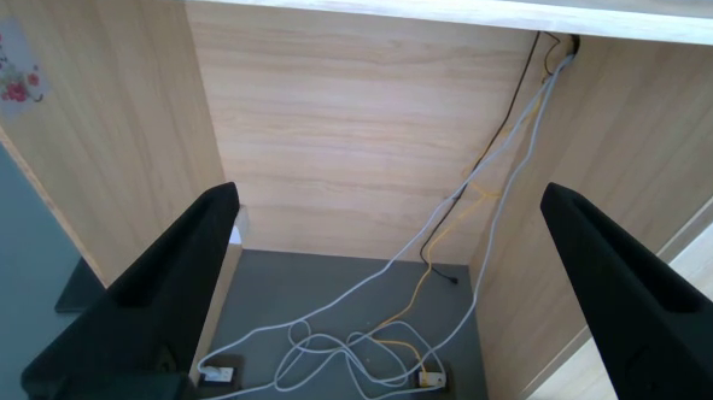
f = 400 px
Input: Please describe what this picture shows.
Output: The picture shows a view between two black gripper fingers of white, yellow and black cables hanging and lying tangled on a grey surface beneath a wood-grain desk or similar piece of furniture.
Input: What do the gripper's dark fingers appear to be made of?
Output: They appear to be made of black plastic.
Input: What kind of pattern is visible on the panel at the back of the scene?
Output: A wood-grain pattern
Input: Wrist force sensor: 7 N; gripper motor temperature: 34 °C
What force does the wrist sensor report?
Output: 7 N
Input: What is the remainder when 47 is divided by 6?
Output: The remainder is 5.
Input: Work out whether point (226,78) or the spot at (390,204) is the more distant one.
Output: spot at (390,204)
